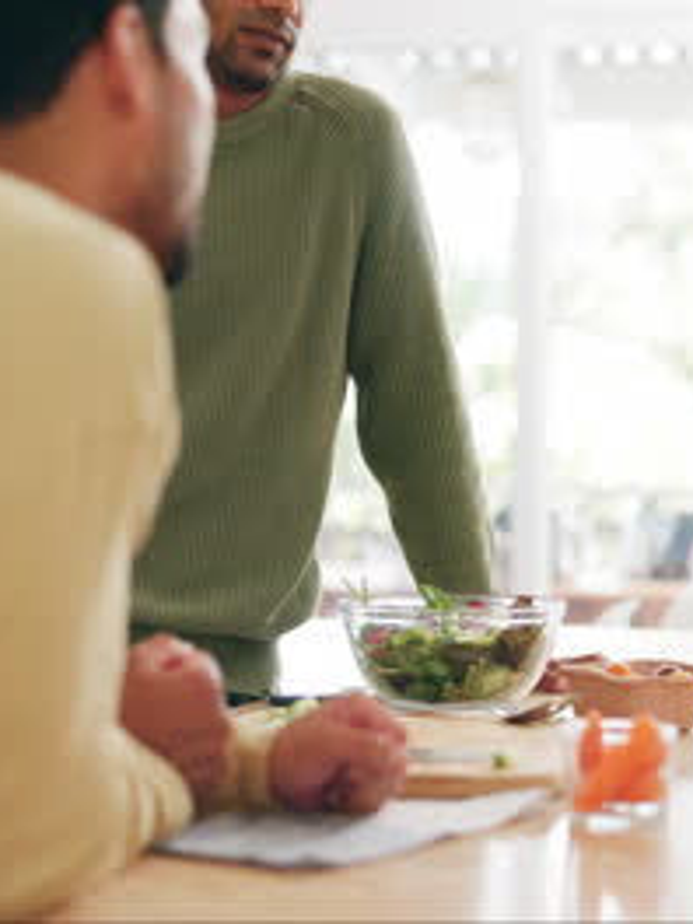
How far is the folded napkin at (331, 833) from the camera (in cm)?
117.2
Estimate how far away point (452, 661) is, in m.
1.71
